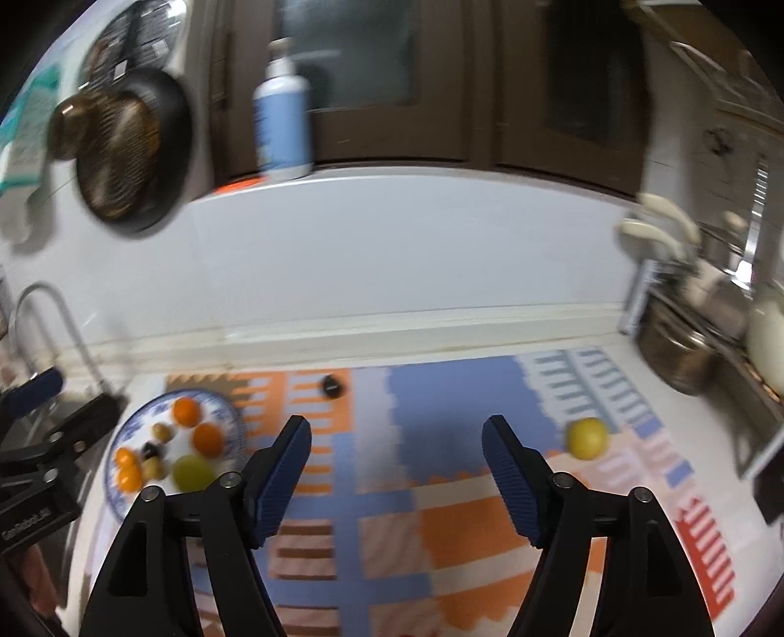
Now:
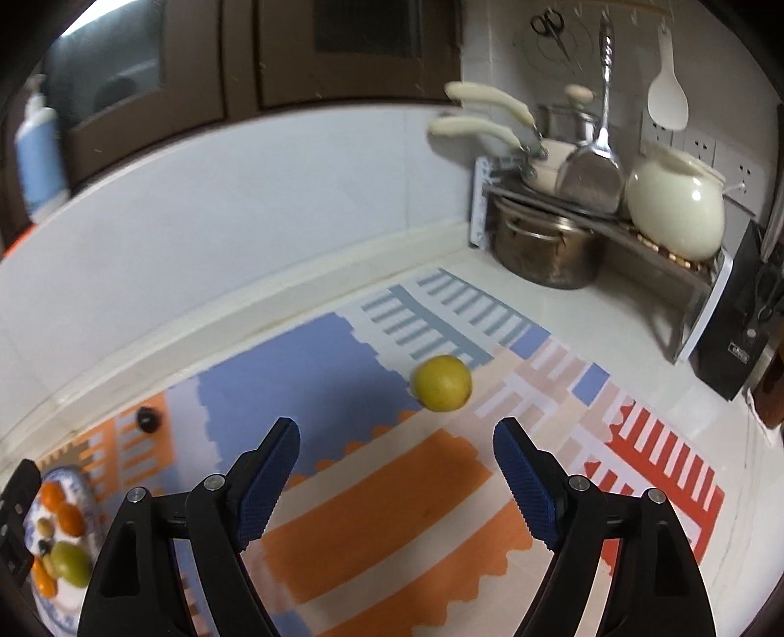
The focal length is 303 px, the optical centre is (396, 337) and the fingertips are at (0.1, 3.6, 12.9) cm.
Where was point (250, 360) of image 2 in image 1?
[438, 371]
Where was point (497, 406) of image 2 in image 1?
[614, 467]
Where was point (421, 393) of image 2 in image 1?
[570, 441]
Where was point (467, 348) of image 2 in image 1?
[604, 418]
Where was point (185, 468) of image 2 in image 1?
[362, 439]
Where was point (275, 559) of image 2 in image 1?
[427, 530]
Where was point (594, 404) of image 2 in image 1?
[675, 490]
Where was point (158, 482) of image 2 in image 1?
[330, 442]
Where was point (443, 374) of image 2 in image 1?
[592, 432]
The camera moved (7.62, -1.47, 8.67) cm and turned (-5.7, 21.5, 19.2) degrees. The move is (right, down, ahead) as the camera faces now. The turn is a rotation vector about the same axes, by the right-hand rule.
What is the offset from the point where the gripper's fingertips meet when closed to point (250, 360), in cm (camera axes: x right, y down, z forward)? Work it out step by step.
In image 1: (438, 371)
Lens distortion: too large to triangulate
Estimated depth ≈ 30.9 cm
Right of the camera ≈ -16.3 cm
Down from the camera ≈ 2.6 cm
Offset = (right, down, depth) − fingertips = (-16.3, 2.6, 30.9) − (0.1, 3.6, 12.9) = (-16.4, -1.0, 18.0) cm
Between the fingers? no
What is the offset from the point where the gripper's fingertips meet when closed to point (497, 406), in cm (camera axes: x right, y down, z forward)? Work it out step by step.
In image 1: (614, 467)
Lens distortion: too large to triangulate
Estimated depth ≈ 26.1 cm
Right of the camera ≈ 9.2 cm
Down from the camera ≈ 6.3 cm
Offset = (right, down, depth) − fingertips = (9.2, 6.3, 26.1) − (0.1, 3.6, 12.9) = (9.1, 2.7, 13.2) cm
Between the fingers? no
